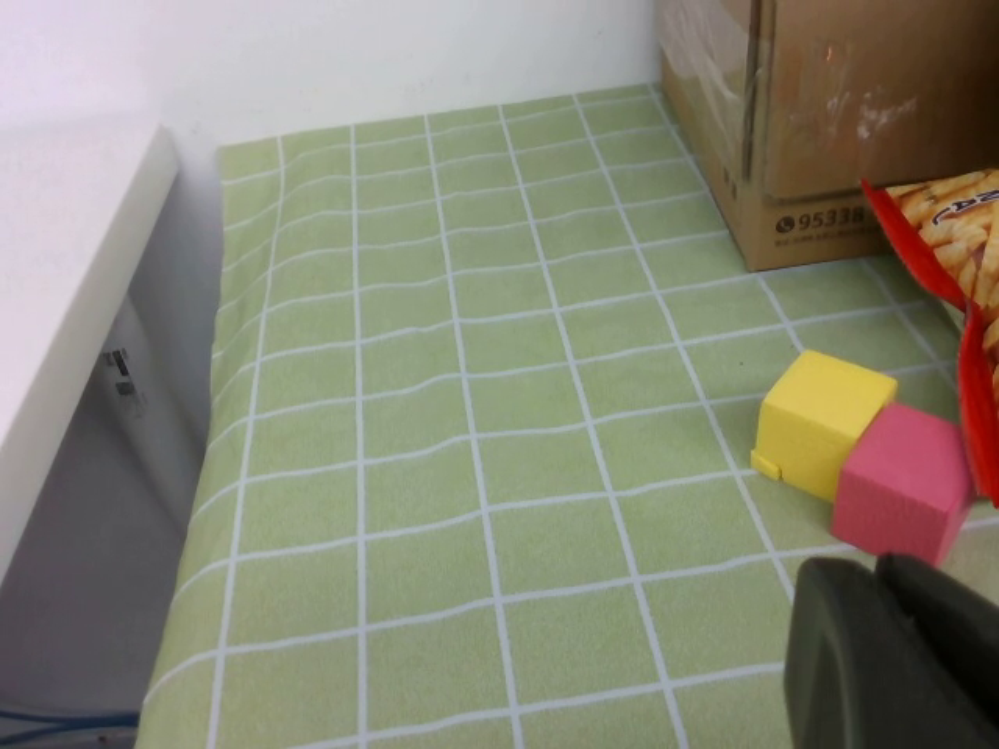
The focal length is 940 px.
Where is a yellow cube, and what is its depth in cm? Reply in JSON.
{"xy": [821, 420], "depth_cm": 33.4}
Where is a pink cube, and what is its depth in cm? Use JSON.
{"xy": [901, 482], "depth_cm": 30.9}
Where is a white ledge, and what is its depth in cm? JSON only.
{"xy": [64, 281], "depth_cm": 49.0}
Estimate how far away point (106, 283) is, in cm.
51.5
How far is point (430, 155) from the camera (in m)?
0.60
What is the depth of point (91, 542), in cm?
71.8
